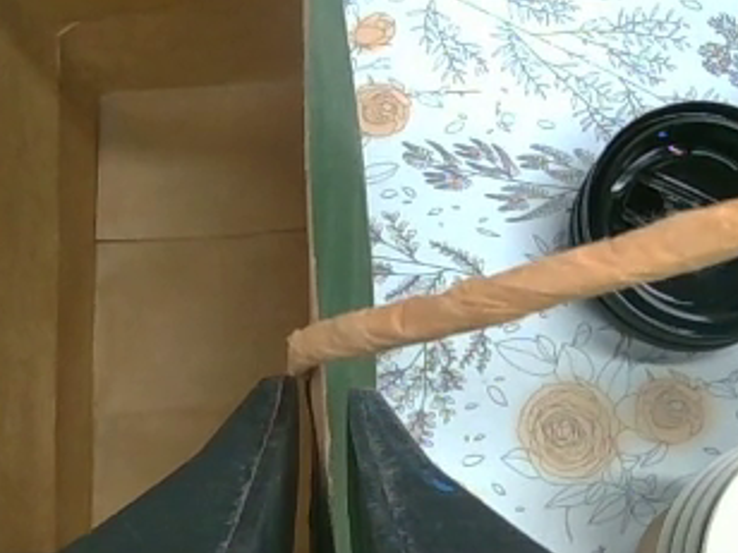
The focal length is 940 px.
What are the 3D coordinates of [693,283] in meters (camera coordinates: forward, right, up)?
(0.362, 0.123, -0.003)

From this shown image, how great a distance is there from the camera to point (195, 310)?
0.364 meters

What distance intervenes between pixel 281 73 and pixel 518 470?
18.6 centimetres

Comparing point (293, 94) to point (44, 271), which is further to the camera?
point (293, 94)

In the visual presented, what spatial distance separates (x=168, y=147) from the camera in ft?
1.246

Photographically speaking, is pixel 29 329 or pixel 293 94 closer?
pixel 29 329

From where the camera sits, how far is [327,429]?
134mm

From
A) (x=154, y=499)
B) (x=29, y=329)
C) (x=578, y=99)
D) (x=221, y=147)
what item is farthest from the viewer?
(x=578, y=99)

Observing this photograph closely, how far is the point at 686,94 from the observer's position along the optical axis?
41.7 cm

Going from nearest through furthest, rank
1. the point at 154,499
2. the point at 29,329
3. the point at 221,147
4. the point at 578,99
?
the point at 154,499, the point at 29,329, the point at 221,147, the point at 578,99

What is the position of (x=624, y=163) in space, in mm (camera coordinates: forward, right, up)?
(358, 95, 42)

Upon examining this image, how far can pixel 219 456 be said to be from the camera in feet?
0.351

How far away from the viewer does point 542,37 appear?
42.8 cm

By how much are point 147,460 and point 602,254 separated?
27.5 centimetres

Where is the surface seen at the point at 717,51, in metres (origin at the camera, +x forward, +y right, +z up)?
(0.422, 0.154, 0.099)

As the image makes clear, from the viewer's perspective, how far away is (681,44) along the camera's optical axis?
1.392 ft

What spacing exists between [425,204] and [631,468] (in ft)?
0.448

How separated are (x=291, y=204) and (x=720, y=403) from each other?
0.617ft

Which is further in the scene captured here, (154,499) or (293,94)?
(293,94)

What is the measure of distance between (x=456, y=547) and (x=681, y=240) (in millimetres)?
43

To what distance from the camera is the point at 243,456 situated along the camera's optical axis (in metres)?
0.107

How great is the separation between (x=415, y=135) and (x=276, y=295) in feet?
0.332

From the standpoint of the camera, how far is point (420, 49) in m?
0.428
